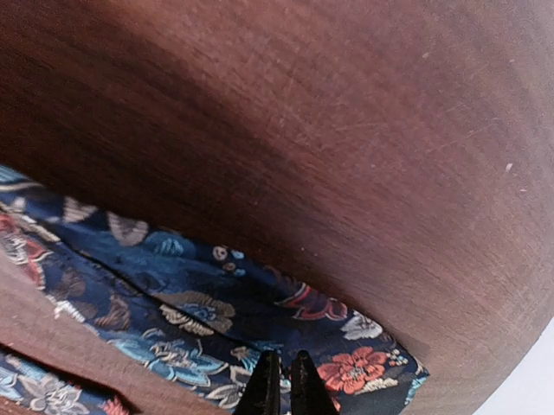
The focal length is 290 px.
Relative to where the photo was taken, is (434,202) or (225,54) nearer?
(225,54)

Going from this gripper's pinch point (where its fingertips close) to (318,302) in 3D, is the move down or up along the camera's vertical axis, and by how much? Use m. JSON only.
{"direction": "up", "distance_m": 0.020}

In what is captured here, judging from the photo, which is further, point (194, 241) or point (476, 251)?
point (476, 251)

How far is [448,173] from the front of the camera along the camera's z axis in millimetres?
100

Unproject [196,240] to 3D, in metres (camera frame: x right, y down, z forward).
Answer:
(-0.025, 0.010, 0.083)

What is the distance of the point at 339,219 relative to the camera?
0.093 meters

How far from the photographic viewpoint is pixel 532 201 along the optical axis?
0.124 metres

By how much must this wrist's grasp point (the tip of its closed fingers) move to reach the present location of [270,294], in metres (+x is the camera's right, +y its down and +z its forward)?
(-0.005, -0.026, 0.000)

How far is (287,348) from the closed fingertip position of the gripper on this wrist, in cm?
0.9

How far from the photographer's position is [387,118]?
86 mm

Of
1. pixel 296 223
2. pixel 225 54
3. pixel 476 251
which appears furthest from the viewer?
pixel 476 251

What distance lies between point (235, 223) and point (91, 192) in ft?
0.144

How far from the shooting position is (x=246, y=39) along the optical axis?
69 mm

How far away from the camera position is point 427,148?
94 millimetres

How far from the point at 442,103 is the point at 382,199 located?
42 millimetres

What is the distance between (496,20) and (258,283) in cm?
14.3

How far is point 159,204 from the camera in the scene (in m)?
0.078

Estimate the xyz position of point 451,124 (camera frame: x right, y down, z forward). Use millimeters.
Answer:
(63, -30, 93)

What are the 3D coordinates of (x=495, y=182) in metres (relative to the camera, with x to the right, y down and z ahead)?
(0.098, -0.010, 0.109)

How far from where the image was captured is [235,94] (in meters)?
0.074

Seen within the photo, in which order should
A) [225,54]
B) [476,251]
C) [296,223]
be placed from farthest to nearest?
1. [476,251]
2. [296,223]
3. [225,54]

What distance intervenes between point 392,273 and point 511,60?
11.0 centimetres

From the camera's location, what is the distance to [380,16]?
0.245ft

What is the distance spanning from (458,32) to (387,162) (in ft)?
0.197

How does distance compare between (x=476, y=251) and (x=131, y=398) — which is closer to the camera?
(x=131, y=398)

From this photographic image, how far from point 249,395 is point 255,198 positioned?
5.5 centimetres

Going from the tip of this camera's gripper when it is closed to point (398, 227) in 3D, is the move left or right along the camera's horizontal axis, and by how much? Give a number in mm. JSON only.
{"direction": "right", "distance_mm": 41}
